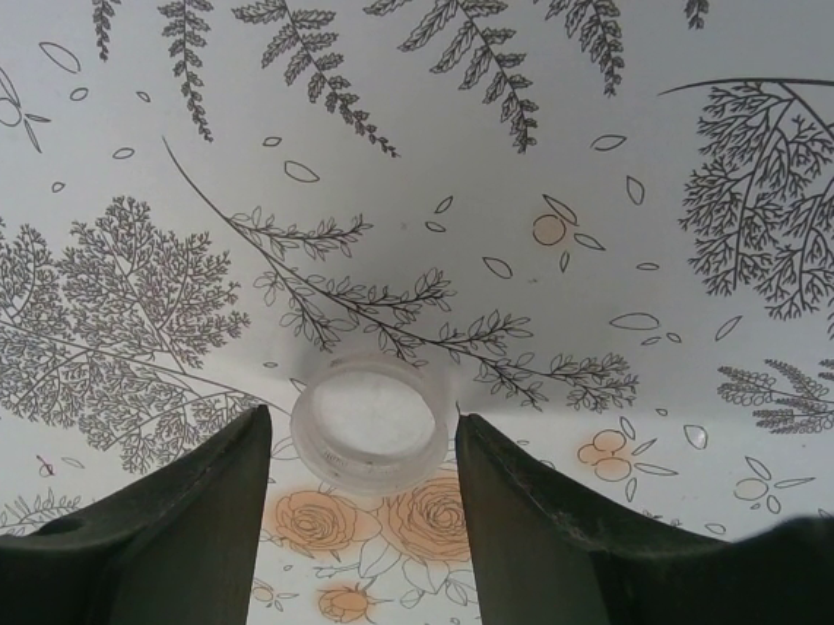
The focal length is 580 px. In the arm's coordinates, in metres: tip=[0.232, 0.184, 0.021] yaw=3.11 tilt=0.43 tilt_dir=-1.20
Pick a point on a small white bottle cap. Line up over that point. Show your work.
Small white bottle cap: pixel (367, 424)
Spot straight below the gripper: (371, 397)
Offset right in the picture ≈ -0.001 m
Offset up in the picture ≈ -0.009 m
Picture right, in the arm's axes = (cos(yaw), sin(yaw)) = (cos(3.11), sin(3.11)) = (-1.000, 0.032)
Picture up, in the arm's axes = (-sin(yaw), cos(yaw)) = (-0.032, -1.000)
Move = offset right × picture right + offset up × picture up = -0.001 × (-1.000, 0.032) + (-0.009) × (-0.032, -1.000) = (0.001, 0.009) m
Target = tip + move = (0.232, 0.184) + (0.001, 0.009) = (0.233, 0.193) m
Distance to move = √(0.001² + 0.009²) = 0.009 m
Already lined up (within 0.02 m)? 0.009 < 0.02, so yes
